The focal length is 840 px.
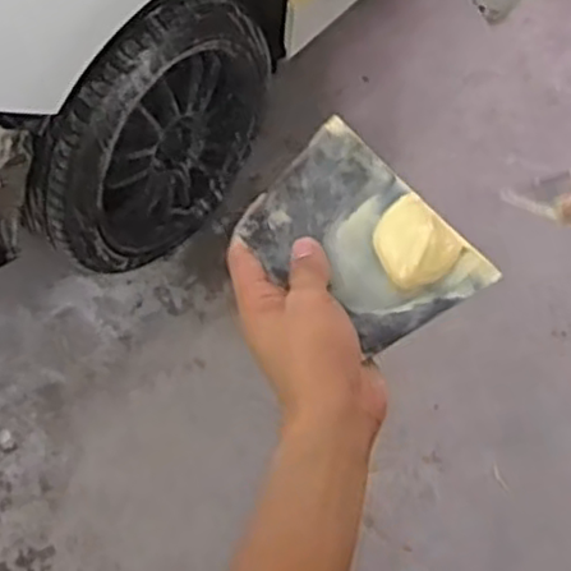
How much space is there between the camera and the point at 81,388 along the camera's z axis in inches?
70.27

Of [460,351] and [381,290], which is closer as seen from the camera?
[381,290]

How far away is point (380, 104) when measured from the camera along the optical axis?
2.288 metres

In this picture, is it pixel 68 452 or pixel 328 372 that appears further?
pixel 68 452

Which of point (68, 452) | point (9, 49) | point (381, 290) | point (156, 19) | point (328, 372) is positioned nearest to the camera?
point (328, 372)

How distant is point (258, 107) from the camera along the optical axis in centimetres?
190.2

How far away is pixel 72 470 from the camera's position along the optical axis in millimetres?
1698

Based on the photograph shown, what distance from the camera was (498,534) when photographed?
165.8 centimetres

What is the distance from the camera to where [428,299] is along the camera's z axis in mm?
492

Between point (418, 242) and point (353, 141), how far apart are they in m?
0.084

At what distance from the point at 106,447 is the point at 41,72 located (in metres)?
0.791

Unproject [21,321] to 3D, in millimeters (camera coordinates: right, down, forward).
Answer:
(-583, 78, 1891)

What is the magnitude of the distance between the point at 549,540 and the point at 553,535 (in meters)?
0.015

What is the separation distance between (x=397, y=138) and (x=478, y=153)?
0.227m

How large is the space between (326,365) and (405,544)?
127.5 centimetres

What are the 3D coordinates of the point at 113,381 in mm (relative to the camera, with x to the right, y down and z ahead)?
(-362, 201, 1801)

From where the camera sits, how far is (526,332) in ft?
6.256

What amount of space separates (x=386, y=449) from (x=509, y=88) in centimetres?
104.1

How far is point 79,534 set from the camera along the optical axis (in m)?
1.645

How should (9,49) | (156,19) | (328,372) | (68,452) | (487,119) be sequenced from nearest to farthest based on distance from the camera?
(328,372), (9,49), (156,19), (68,452), (487,119)

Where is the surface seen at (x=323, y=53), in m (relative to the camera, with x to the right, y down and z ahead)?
(0.108, -0.656, 2.343)

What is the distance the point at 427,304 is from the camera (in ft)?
1.614

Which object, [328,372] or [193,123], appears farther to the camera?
[193,123]
